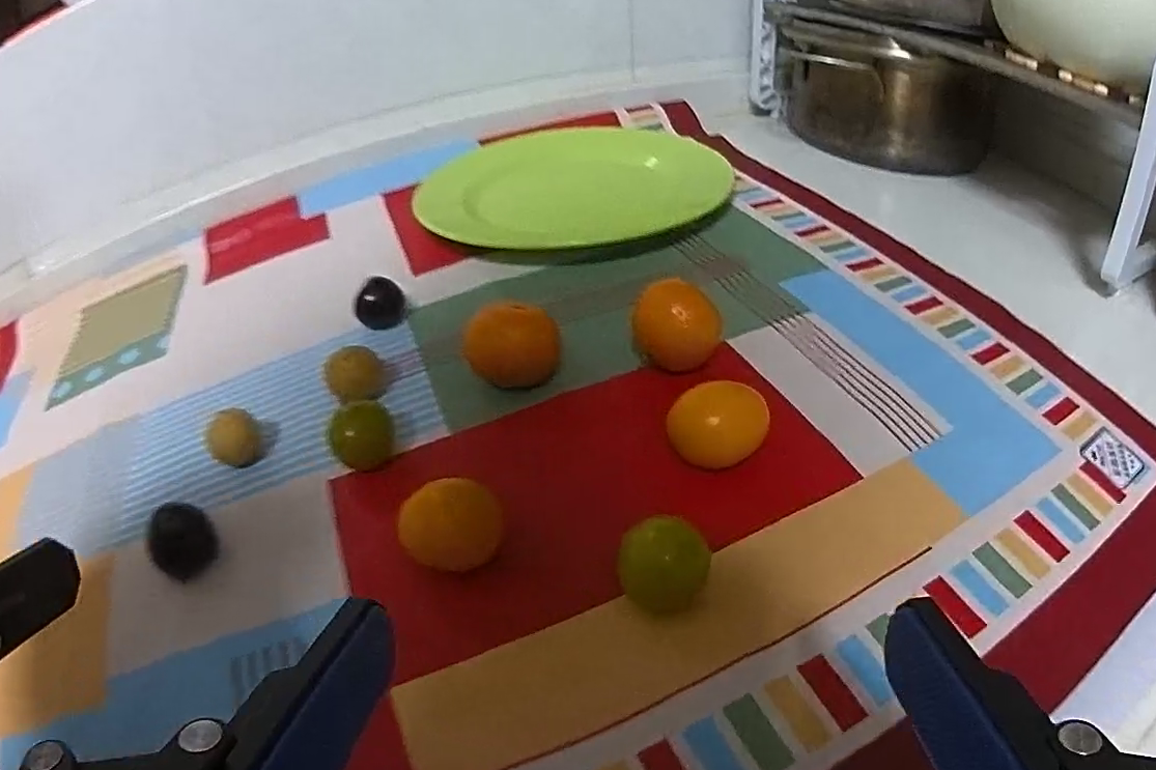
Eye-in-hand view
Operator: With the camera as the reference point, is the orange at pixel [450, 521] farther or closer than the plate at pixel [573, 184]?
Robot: closer
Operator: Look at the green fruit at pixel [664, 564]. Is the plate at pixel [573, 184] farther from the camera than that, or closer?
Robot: farther
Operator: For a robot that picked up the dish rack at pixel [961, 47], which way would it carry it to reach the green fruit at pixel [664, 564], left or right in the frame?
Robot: left
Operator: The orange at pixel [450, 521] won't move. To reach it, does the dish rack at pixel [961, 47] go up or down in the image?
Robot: down
